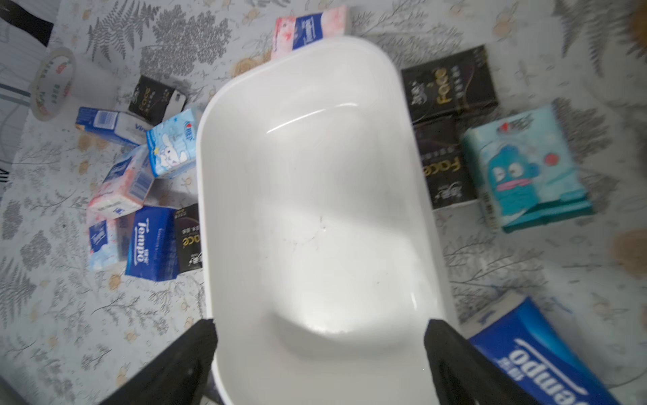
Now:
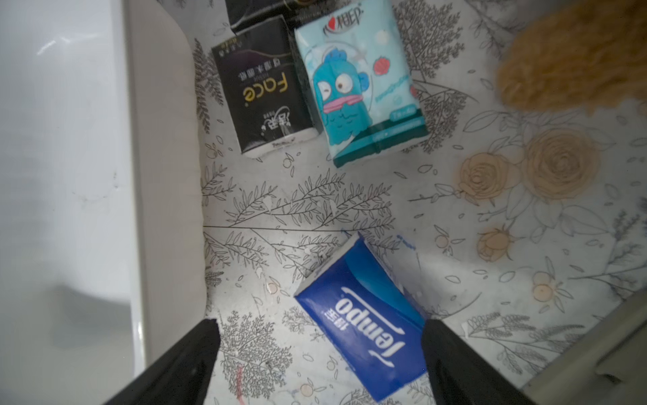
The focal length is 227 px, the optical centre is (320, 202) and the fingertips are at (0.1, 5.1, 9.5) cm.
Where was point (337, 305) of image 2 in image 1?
[511, 355]
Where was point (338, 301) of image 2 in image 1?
[512, 351]
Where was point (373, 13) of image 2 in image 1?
[542, 121]
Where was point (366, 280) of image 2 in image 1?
[541, 337]
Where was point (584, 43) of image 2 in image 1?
out of view
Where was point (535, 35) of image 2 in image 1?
out of view
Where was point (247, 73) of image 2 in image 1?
[425, 156]
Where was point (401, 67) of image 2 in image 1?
[569, 161]
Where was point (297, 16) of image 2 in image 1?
[460, 115]
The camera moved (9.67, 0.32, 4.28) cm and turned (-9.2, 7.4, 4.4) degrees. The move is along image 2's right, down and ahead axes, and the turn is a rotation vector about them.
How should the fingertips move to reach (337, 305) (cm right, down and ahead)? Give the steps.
In image 1: (511, 355)
Lens distortion: small
Corrected for the turn = (511, 355) rotated by (9.2, -7.4, -4.4) degrees = (461, 285)
Shift in x = 461 - 337 = 124 px
Pixels from centre = 461 - 320 = 141 px
Depth = (focal length * move right - pixels from centre * move ahead) / shift = (227 * 9.67 - 141 * 4.28) / 124 = (2195.09 - 603.48) / 124 = 1591.61 / 124 = 12.8 cm
Right of the camera ~ 1.0 cm
Down from the camera ~ 5.5 cm
Offset = (right, down, depth) - fingertips = (1.0, 5.5, 12.8) - (0.1, 5.1, 9.5) = (0.9, 0.4, 3.3) cm
Between the fingers? no
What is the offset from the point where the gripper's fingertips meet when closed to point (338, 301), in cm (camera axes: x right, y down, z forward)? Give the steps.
In image 1: (512, 351)
Lens distortion: small
Corrected for the turn = (512, 351) rotated by (9.2, -7.4, -4.4) degrees = (462, 282)
Shift in x = 462 - 338 = 124 px
Pixels from centre = 462 - 320 = 142 px
Depth = (focal length * move right - pixels from centre * move ahead) / shift = (227 * 9.67 - 142 * 4.28) / 124 = (2195.09 - 607.76) / 124 = 1587.33 / 124 = 12.8 cm
Right of the camera ~ 1.0 cm
Down from the camera ~ 5.2 cm
Offset = (right, down, depth) - fingertips = (1.0, 5.2, 12.8) - (0.1, 5.1, 9.5) = (0.9, 0.1, 3.3) cm
Between the fingers? no
